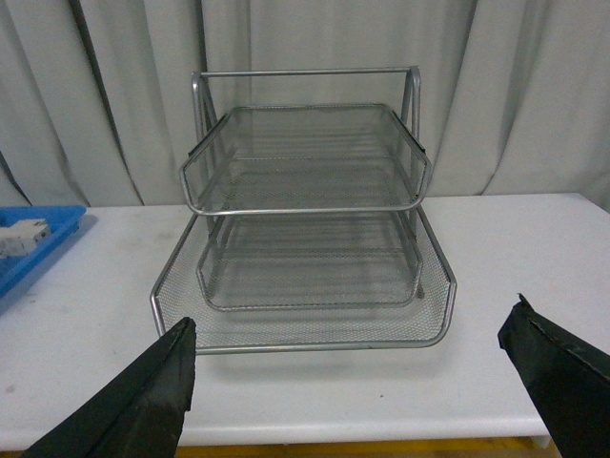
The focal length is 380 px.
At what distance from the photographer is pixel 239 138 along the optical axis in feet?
2.180

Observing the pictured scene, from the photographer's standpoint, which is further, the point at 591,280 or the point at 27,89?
the point at 27,89

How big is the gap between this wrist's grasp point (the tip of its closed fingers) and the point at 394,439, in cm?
30.9

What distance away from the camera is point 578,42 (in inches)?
22.22

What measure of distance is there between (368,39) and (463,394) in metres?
0.497

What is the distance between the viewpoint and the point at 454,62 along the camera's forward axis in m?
0.587

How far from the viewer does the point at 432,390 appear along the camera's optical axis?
37.7 centimetres

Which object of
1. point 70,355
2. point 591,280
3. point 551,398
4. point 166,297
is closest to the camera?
point 551,398

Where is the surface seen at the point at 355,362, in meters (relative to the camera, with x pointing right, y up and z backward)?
(0.055, -0.139, -0.411)

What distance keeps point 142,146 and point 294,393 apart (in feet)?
1.683

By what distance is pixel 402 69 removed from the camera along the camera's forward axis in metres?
0.567

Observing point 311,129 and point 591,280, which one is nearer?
point 591,280

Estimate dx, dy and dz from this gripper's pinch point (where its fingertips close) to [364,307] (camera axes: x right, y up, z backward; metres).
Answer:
(0.067, -0.071, -0.378)

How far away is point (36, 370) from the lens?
0.418 meters

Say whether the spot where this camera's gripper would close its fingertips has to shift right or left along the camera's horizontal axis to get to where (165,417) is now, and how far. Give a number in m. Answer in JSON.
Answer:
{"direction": "left", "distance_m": 0.038}

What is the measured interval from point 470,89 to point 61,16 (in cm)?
63.2

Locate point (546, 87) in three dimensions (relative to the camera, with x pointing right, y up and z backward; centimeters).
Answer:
(38.6, 23.4, -60.2)

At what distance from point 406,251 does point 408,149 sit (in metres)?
0.132

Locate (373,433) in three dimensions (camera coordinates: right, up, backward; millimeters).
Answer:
(62, -184, -347)

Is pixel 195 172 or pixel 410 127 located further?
pixel 410 127

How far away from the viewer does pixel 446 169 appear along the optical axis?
0.687 m

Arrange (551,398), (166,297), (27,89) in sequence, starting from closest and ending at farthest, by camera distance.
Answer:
(551,398)
(166,297)
(27,89)

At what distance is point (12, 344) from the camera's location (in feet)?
1.479

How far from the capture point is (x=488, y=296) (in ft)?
1.627

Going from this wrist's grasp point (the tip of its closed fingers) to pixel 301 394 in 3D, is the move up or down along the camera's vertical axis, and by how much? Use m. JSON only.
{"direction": "down", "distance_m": 0.139}

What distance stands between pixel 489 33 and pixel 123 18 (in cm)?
54.4

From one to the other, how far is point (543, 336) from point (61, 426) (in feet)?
0.322
